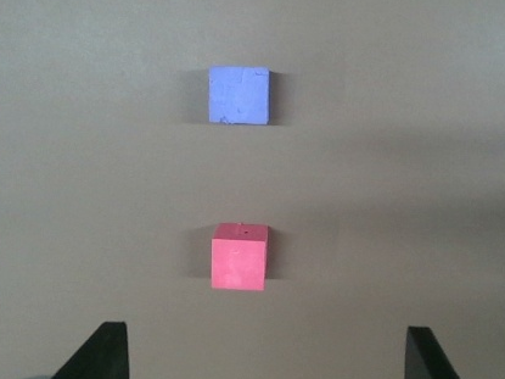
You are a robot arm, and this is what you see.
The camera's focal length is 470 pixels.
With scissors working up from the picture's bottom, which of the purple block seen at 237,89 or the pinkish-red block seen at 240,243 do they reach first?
The pinkish-red block

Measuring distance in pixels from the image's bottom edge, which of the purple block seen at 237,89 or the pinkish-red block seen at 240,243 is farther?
The purple block

